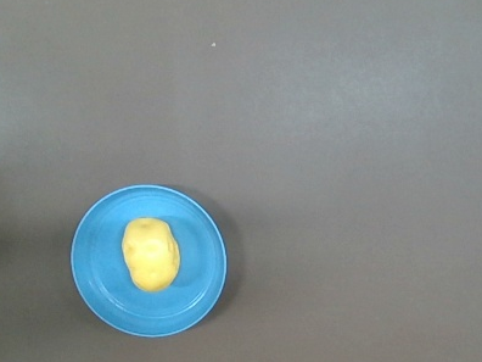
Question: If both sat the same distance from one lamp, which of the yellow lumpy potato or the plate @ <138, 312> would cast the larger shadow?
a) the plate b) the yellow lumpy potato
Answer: a

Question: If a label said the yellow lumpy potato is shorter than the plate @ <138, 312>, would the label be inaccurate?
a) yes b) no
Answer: b

